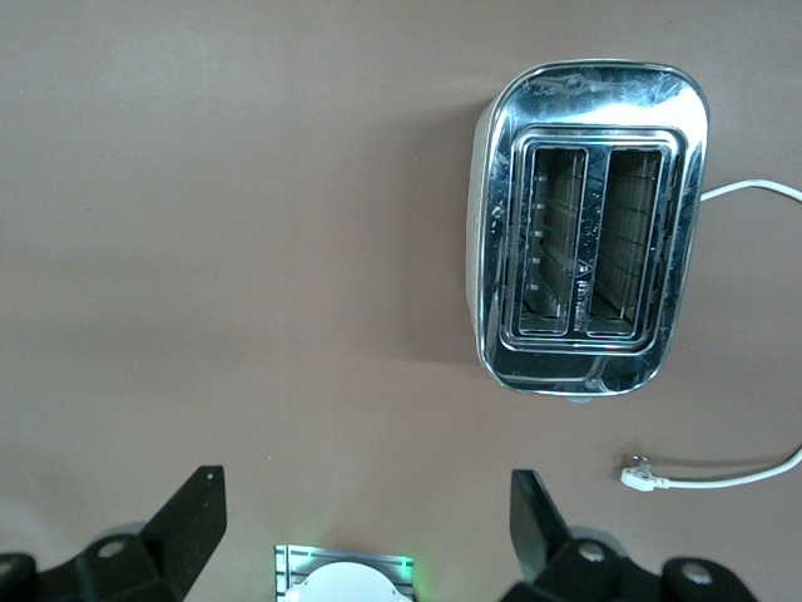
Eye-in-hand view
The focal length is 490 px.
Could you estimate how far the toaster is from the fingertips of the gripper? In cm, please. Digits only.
26.0
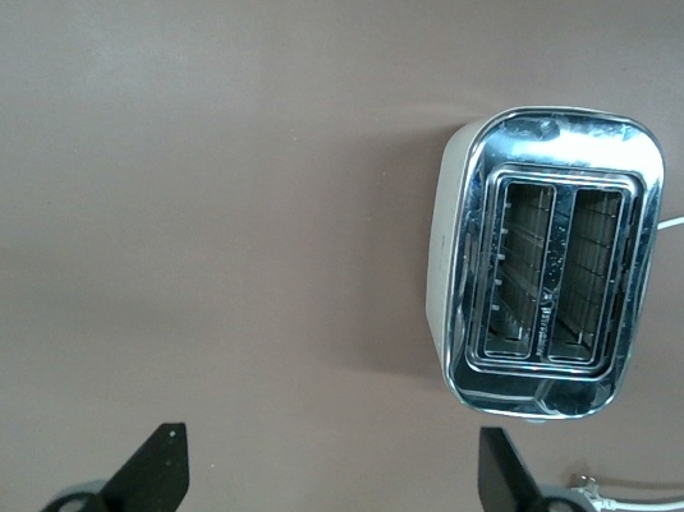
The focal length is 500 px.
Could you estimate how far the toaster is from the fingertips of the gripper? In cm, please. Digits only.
26.7
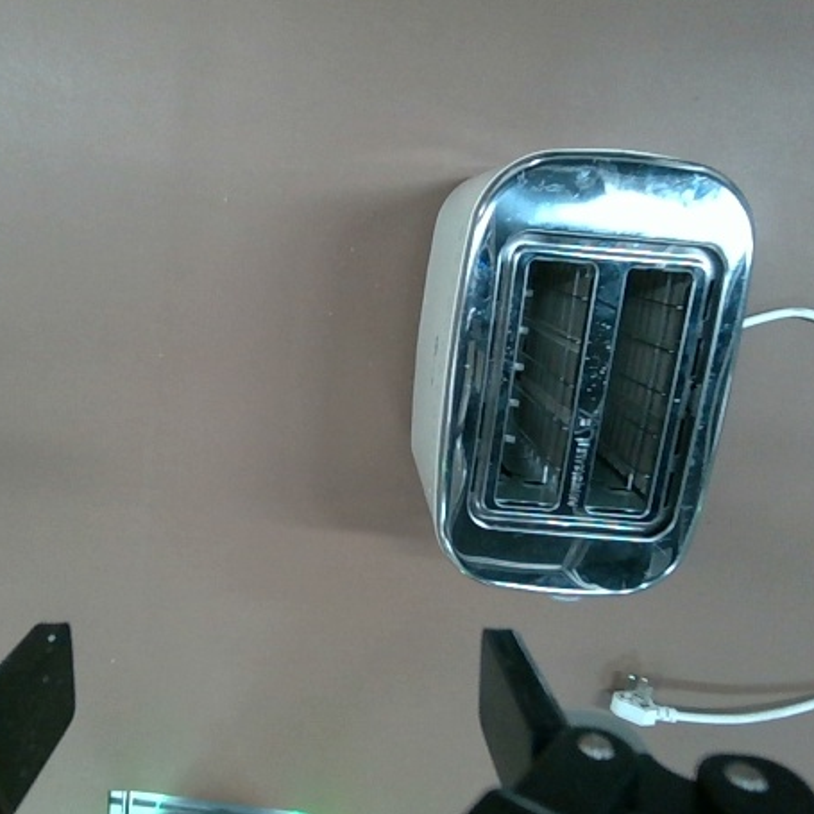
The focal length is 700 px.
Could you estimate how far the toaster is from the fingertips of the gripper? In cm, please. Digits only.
26.6
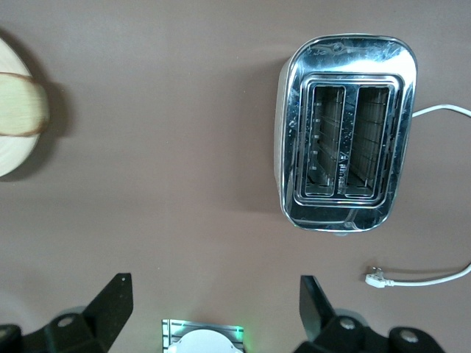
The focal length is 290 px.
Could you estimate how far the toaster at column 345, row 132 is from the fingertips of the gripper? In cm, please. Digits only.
25.9
